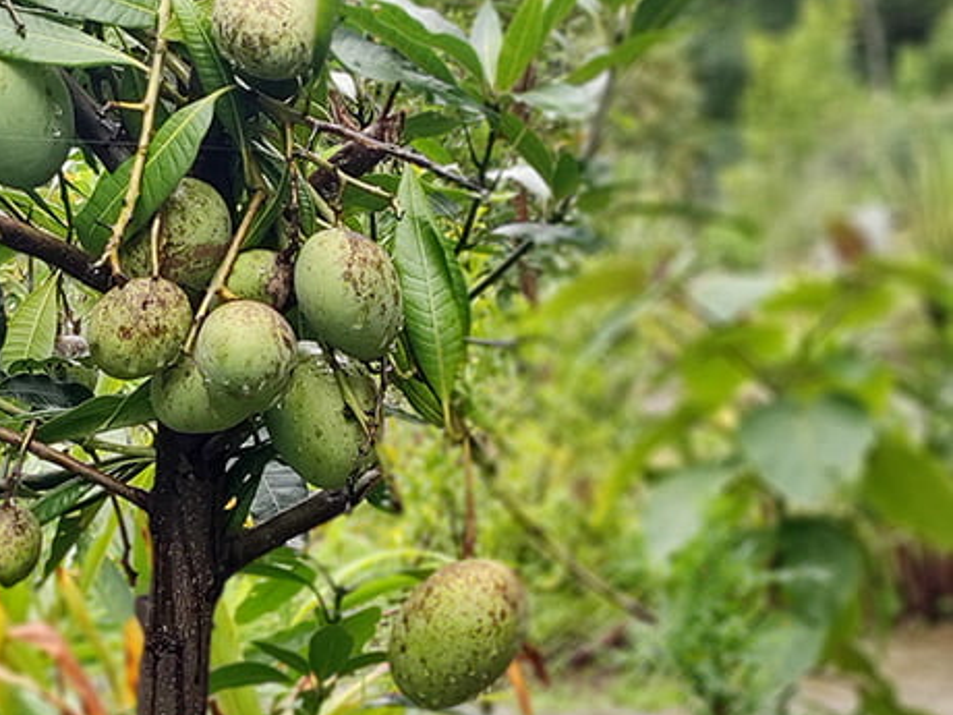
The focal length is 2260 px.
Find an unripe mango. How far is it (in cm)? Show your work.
Position in the image: (456, 633)
Endpoints: (407, 695), (508, 568)
Apparent span = √((508 − 407)² + (695 − 568)²) = 162 px
True span ≈ 10.4 cm
Depth = focal length × true span / apparent span = 2260 × 10.4 / 162 = 145.1 cm
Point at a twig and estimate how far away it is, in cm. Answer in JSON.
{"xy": [156, 56], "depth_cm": 134.4}
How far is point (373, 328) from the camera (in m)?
1.323
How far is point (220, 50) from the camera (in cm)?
134.4
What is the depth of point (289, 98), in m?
1.392
